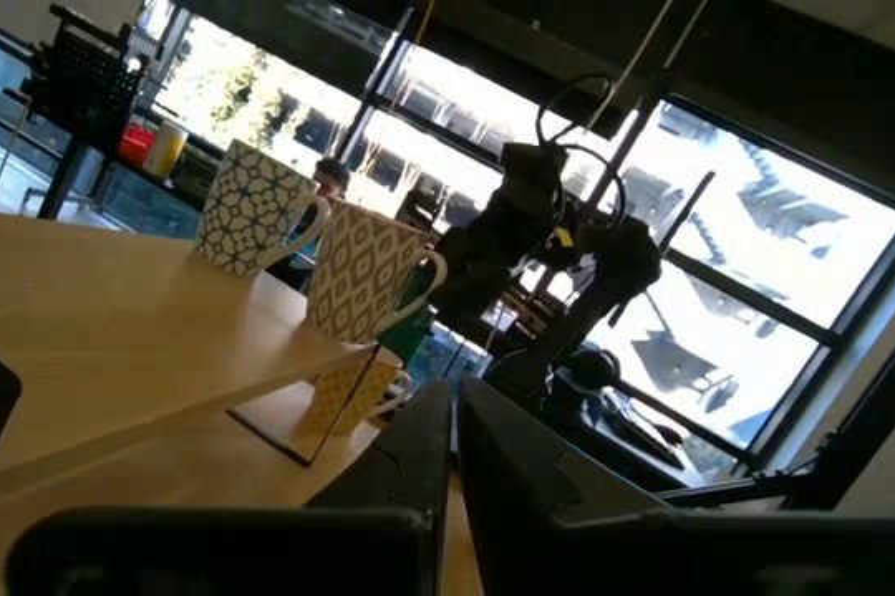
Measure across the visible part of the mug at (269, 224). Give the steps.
Physical size ≈ 9.8 cm
Endpoints: (209, 194), (307, 243)
Size in pixels = √((307 - 209)² + (243 - 194)²) = 110 px
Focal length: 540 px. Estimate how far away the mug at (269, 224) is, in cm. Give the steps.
Depth = focal length × physical size / size in pixels = 540 × 9.8 / 110 = 48.1 cm
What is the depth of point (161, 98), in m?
3.486
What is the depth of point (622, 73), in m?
2.846
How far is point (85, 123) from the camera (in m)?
1.969
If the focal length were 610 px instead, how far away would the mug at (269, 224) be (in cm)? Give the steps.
Depth = focal length × physical size / size in pixels = 610 × 9.8 / 110 = 54.3 cm
